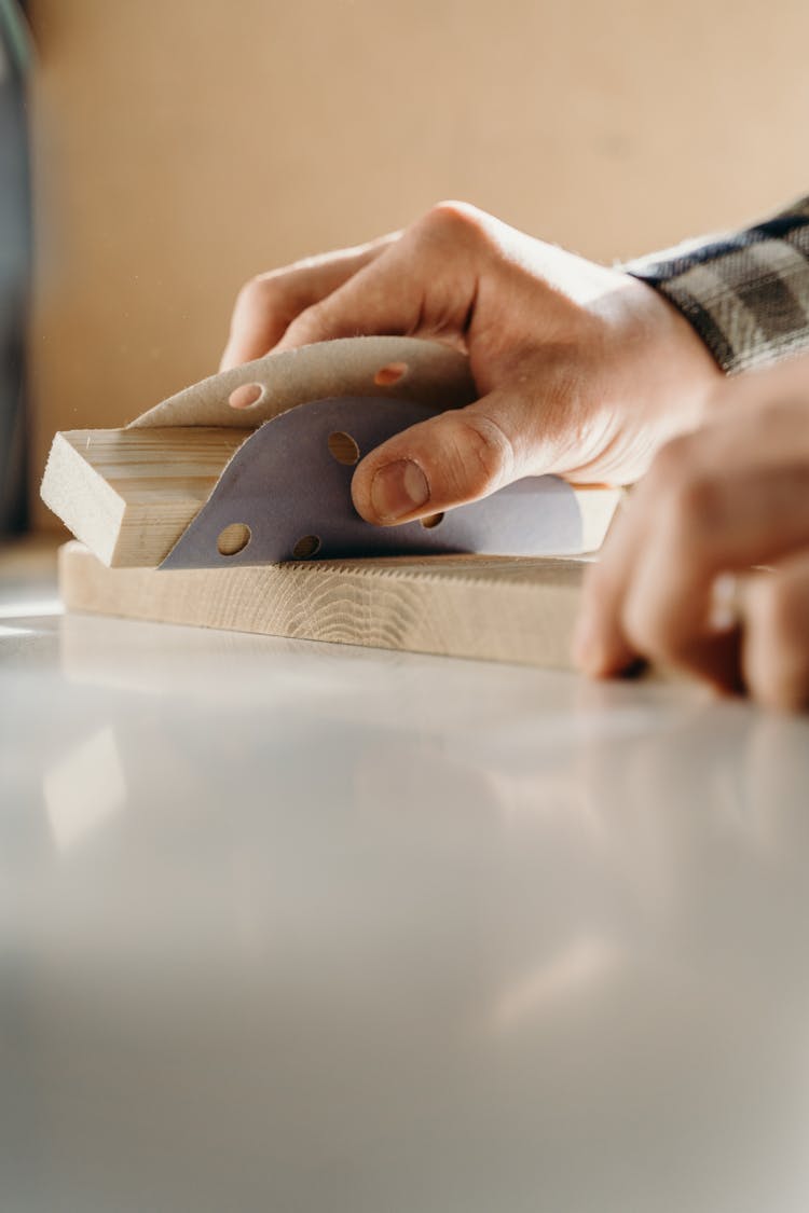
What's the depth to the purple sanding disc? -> 0.622 metres.
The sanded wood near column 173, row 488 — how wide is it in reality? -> 0.046 metres.
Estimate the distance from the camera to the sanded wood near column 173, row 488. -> 0.590 metres.
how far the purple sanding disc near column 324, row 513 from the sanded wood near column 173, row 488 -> 0.056 metres.
